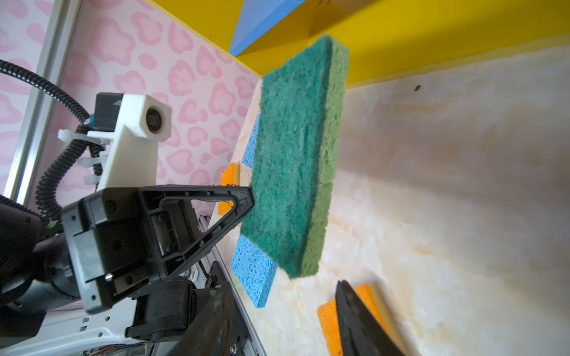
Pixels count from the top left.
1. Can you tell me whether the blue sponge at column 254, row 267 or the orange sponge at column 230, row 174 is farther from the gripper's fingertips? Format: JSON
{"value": "orange sponge"}
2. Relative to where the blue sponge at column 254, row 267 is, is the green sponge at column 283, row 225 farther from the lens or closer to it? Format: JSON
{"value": "closer"}
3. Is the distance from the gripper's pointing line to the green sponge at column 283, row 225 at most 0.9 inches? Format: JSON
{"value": true}
